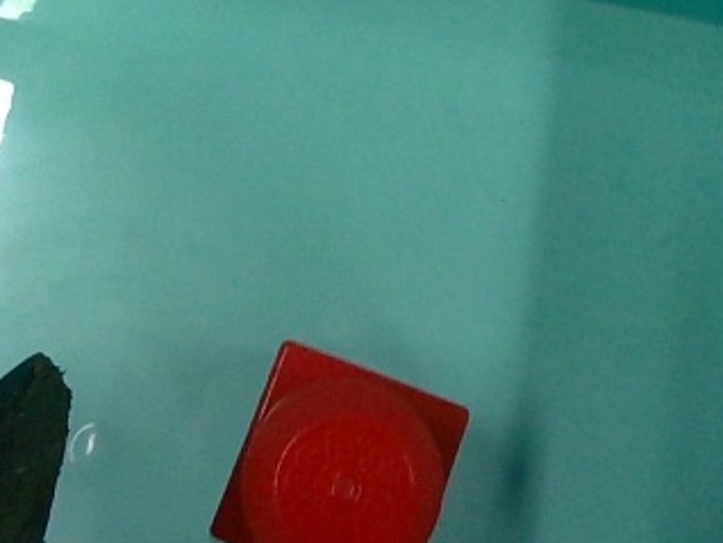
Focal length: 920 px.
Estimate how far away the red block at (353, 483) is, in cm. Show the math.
True span ≈ 2.8 cm
Endpoints: (243, 441), (436, 515)
Span in the image = √((436 − 243)² + (515 − 441)²) = 207 px
Distance from the camera = focal length × true span / span in the image = 920 × 2.8 / 207 = 12.4 cm
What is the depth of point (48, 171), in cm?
18.4
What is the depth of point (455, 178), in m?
0.185
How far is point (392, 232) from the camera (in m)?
0.182
